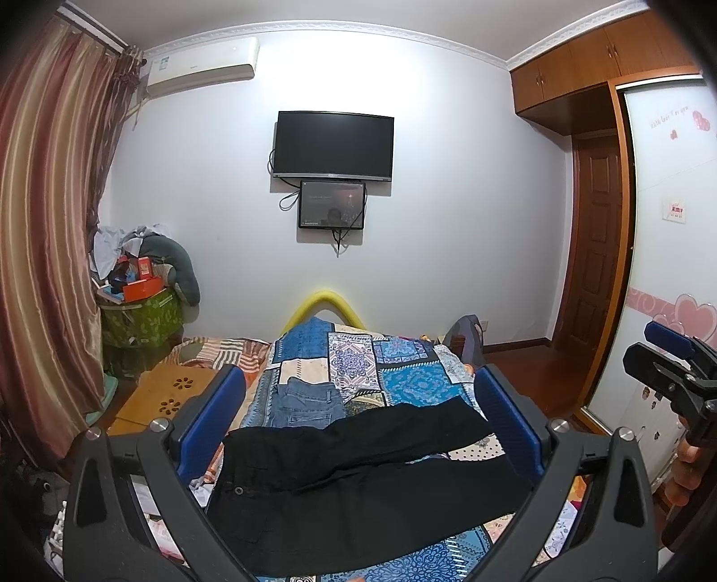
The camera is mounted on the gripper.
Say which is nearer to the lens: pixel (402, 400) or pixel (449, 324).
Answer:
Pixel (402, 400).
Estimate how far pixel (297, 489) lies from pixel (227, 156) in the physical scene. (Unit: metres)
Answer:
1.78 metres.
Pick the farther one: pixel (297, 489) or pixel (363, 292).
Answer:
Pixel (363, 292).
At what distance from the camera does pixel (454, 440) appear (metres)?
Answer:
0.56 metres.
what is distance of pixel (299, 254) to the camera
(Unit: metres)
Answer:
1.71 metres.
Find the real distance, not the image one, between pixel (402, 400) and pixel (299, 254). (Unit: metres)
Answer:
1.23 metres.
